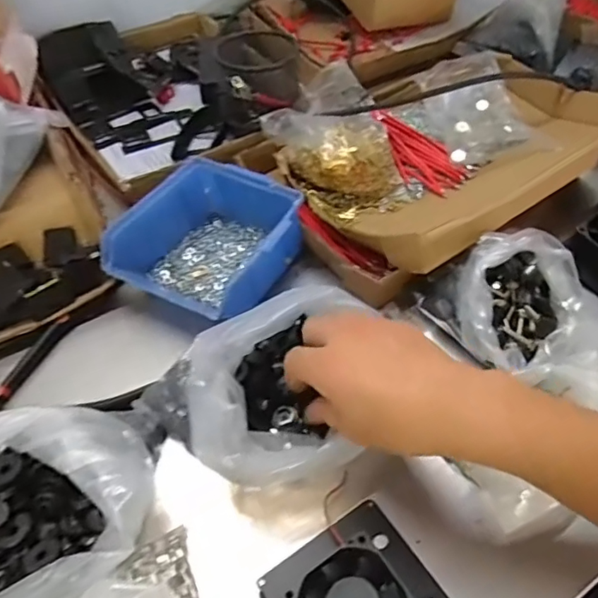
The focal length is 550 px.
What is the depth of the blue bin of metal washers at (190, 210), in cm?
48.1
